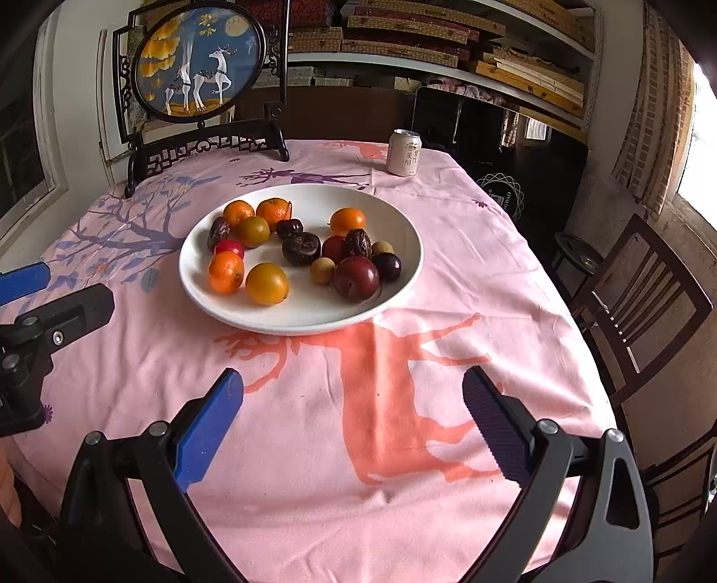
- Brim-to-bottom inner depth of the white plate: 0.03 m
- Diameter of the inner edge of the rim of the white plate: 0.24 m
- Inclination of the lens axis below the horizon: 45°
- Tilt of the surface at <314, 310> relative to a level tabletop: 3°
